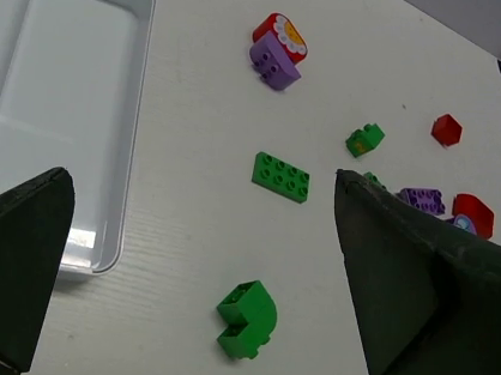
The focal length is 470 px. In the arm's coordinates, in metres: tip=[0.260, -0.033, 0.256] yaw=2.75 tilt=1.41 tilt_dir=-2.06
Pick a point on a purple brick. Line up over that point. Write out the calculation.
Purple brick: at (273, 65)
Where the gripper would land: (34, 291)
Offset right in the picture ≈ 0.198 m
Offset up in the picture ≈ 0.251 m
Picture right, in the arm's axes = (cos(yaw), sin(yaw)) = (cos(2.75), sin(2.75)) = (-0.924, 0.382)
Picture up, in the arm's axes = (-sin(yaw), cos(yaw)) = (-0.382, -0.924)
Move = offset right * picture right + offset up * picture up = 0.198 * (-0.924, 0.382) + 0.251 * (-0.382, -0.924) = (-0.279, -0.156) m
New position = tip + move = (0.260, -0.033) + (-0.279, -0.156) = (-0.019, -0.189) m
Distance to move = sqrt((-0.279)^2 + (-0.156)^2) = 0.320 m
Lined up before moving (within 0.02 m)? 0.320 >= 0.02, so no
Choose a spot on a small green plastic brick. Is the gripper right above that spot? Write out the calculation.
Small green plastic brick: at (273, 175)
Where the gripper would land: (34, 291)
Offset right in the picture ≈ 0.208 m
Offset up in the picture ≈ 0.130 m
Picture right, in the arm's axes = (cos(yaw), sin(yaw)) = (cos(2.75), sin(2.75)) = (-0.924, 0.382)
Picture up, in the arm's axes = (-sin(yaw), cos(yaw)) = (-0.382, -0.924)
Move = offset right * picture right + offset up * picture up = 0.208 * (-0.924, 0.382) + 0.130 * (-0.382, -0.924) = (-0.242, -0.041) m
New position = tip + move = (0.260, -0.033) + (-0.242, -0.041) = (0.018, -0.074) m
Distance to move = sqrt((-0.242)^2 + (-0.041)^2) = 0.245 m
Lined up (within 0.02 m)? 0.245 >= 0.02, so no
